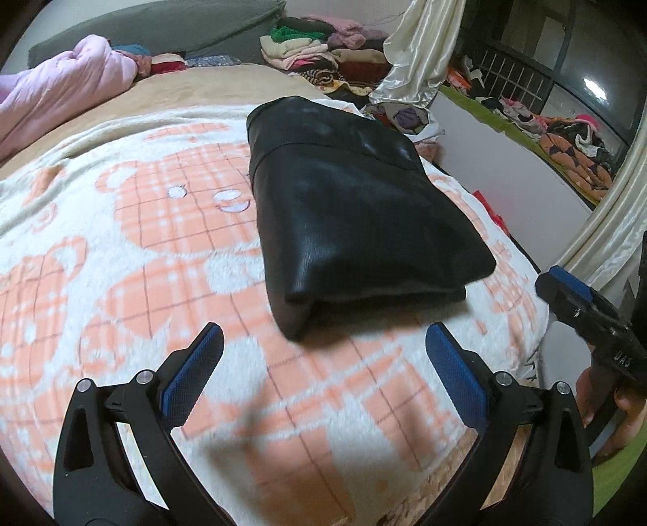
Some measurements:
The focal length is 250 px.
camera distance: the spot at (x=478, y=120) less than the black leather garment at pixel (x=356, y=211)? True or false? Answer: False.
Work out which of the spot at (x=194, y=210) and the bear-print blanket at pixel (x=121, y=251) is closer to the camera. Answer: It looks like the bear-print blanket at pixel (x=121, y=251) is nearer.
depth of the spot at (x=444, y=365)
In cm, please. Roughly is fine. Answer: It's about 9 cm away.
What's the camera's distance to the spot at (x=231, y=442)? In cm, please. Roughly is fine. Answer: 13 cm or so.
